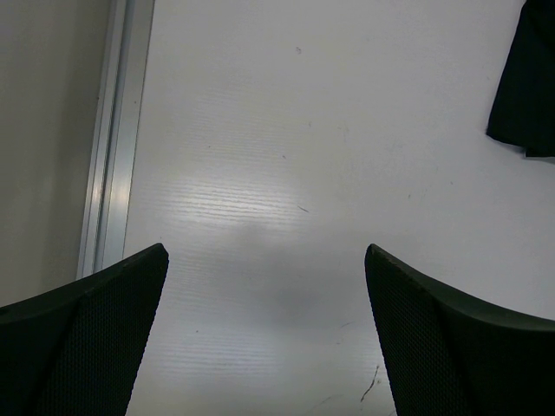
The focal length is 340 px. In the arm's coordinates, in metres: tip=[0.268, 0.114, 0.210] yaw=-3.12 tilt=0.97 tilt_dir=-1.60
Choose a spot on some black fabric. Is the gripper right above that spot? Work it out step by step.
Black fabric: at (523, 112)
Spot straight below the gripper: (258, 243)
Gap right in the image: about 0.285 m
Gap up in the image: about 0.144 m
Image right, in the arm's axes = (cos(yaw), sin(yaw)) = (cos(-3.12), sin(-3.12)) = (-1.000, -0.022)
Image up, in the arm's axes = (-sin(yaw), cos(yaw)) = (0.022, -1.000)
Move = gap right * image right + gap up * image up = 0.285 * (-1.000, -0.022) + 0.144 * (0.022, -1.000) = (-0.282, -0.150) m
Target = tip + move = (0.268, 0.114) + (-0.282, -0.150) = (-0.014, -0.036) m
Distance to move = sqrt((-0.282)^2 + (-0.150)^2) = 0.319 m
Lined up (within 0.02 m)? 0.319 >= 0.02, so no
